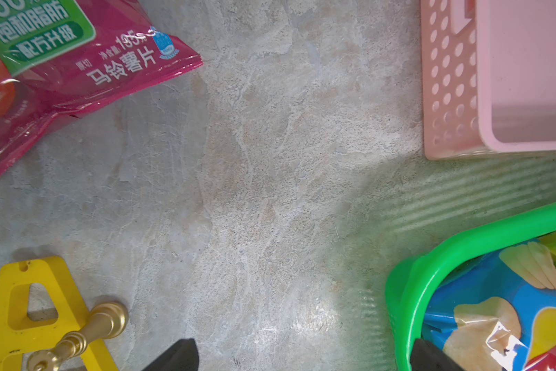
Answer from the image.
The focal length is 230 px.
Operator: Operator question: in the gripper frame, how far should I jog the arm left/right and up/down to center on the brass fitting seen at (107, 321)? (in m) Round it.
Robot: Left: 0.17 metres, down: 0.07 metres.
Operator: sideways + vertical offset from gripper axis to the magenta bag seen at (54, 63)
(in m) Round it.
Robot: Left: 0.16 metres, up: 0.10 metres.
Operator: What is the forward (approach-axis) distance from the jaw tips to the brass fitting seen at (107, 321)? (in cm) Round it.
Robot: 7 centimetres.
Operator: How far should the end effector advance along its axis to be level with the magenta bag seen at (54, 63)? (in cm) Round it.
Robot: 11 centimetres.
